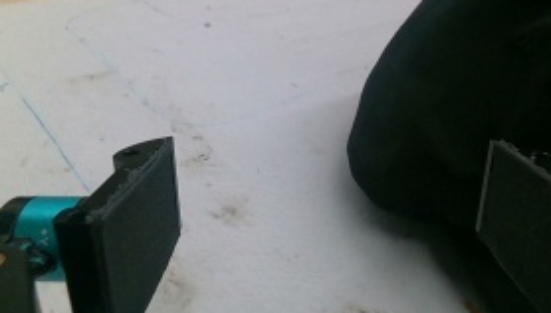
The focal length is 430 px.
Quick sanity check: the spot at (439,268) more than 240 mm out from the camera?

no

Quick sanity check: the spot at (458,92) more than 280 mm out from the camera?

no

Quick sanity check: the spot at (133,191) more than 100 mm out from the camera?

no

Quick sanity check: the spot at (280,177) more than 300 mm out from the camera?

no

Quick sanity check: the spot at (42,157) more than 500 mm out from the camera?

no

The spot at (185,183) — depth (millimetres)? Reply in plain English.

Roughly 211 mm.

Could you tell me how far apart the spot at (185,183) and the spot at (133,191) really are (millimetres)? Reply in plain English.

Around 134 mm.

